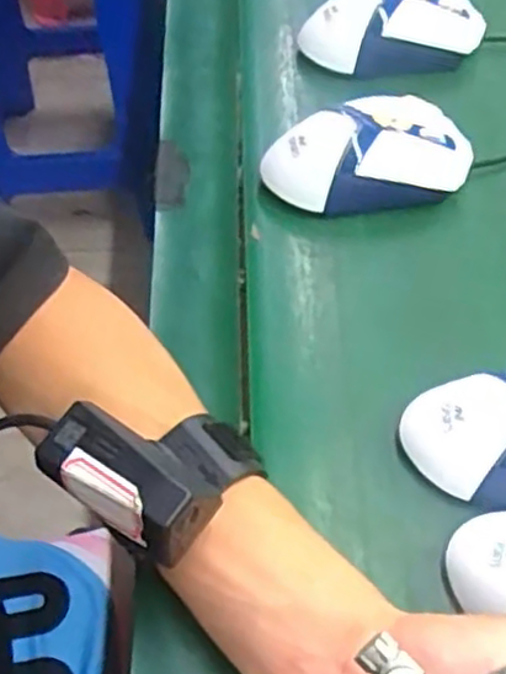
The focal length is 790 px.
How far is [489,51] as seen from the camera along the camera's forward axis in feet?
2.044

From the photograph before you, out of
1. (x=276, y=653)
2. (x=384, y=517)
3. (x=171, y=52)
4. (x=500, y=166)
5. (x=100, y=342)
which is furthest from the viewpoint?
(x=171, y=52)

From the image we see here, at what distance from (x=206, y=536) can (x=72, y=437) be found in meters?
0.065

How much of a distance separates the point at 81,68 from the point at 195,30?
52.88 inches

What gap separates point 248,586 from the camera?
0.965 ft

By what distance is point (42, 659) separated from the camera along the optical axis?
48.5 cm

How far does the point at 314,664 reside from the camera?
0.276 metres

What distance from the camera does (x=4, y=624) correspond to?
0.488 m

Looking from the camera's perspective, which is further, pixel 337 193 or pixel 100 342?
pixel 337 193

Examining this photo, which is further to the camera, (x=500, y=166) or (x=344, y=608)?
(x=500, y=166)

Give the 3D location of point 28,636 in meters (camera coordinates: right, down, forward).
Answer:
(-0.146, 0.195, 0.487)

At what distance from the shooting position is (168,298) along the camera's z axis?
467mm

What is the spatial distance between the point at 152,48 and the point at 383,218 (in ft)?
3.169

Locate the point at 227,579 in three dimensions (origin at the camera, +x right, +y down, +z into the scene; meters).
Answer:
(-0.010, 0.094, 0.297)

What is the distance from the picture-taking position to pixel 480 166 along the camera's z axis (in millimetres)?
534

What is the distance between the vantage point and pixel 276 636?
0.284 m

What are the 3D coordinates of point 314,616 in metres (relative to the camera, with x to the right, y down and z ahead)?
(0.023, 0.104, 0.286)

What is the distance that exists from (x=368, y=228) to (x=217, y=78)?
0.171m

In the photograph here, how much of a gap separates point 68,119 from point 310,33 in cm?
142.2

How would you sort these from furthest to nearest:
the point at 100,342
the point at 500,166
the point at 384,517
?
the point at 500,166
the point at 384,517
the point at 100,342

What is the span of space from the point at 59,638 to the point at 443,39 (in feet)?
1.604

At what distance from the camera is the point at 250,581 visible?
0.295 metres
